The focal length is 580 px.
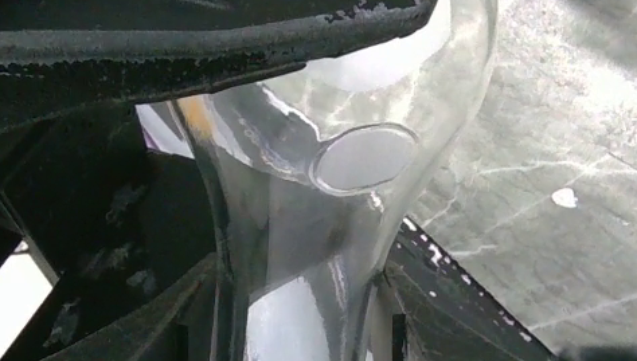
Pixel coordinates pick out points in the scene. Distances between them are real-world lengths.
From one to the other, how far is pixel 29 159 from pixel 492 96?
184 mm

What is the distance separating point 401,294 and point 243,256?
39 millimetres

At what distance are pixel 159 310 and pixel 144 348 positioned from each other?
1.9 centimetres

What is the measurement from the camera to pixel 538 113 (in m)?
0.236

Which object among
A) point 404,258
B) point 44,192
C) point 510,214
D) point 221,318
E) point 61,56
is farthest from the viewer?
point 404,258

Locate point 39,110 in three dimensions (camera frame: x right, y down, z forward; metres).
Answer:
(-0.041, -0.010, 0.086)

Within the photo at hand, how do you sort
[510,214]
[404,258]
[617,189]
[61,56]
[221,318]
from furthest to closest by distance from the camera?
[404,258] > [510,214] > [617,189] > [221,318] > [61,56]

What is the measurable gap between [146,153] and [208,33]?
99 mm

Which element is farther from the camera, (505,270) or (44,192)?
(505,270)

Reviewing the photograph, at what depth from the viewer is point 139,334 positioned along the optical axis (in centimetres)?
8.9

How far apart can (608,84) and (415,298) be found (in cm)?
14.6

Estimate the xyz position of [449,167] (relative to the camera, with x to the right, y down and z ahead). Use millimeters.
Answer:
(64, -7, 283)

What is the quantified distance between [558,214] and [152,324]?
198mm

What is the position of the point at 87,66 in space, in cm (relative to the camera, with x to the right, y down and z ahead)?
(-3.3, -1.6, 8.4)

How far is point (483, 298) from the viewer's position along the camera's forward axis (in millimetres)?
293

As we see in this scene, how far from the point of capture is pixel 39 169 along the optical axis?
14.4 cm

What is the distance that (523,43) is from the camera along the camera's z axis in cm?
23.1

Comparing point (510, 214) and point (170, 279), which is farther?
point (510, 214)

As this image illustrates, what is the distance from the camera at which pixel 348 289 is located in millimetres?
133

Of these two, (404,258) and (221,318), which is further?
(404,258)

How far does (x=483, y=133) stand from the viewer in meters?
0.261

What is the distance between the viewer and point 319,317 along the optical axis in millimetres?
131

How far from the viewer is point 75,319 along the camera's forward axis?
0.153 metres
